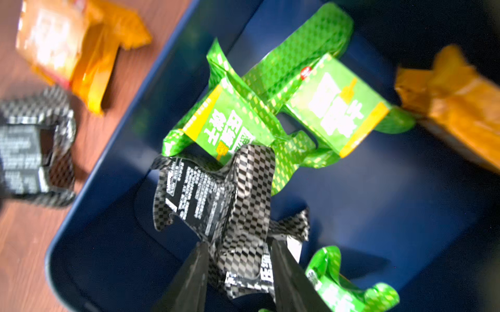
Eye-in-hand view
viewer distance to the black cookie packet at pixel (x=221, y=200) = 9.1 centimeters.
the green packet at pixel (x=342, y=296) side relative to gripper (left/right) = Right.
the green packet at pixel (x=342, y=296) z-depth = 11.5 centimeters.
EE vertical move in image to aim at the black cookie packet at pixel (x=221, y=200) = Up.
the black cookie packet at pixel (x=221, y=200) horizontal side vs hand = Left.
